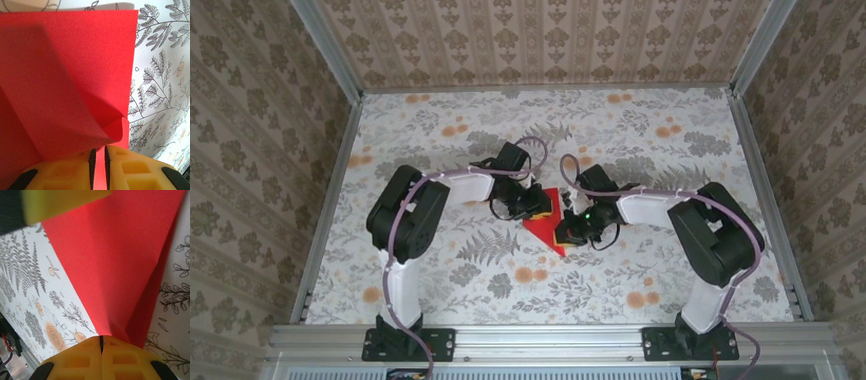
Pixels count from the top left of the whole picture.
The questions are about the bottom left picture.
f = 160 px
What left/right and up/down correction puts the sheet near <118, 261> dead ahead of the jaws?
0.8 centimeters to the right, then 4.9 centimeters up

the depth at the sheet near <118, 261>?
7.8 centimeters

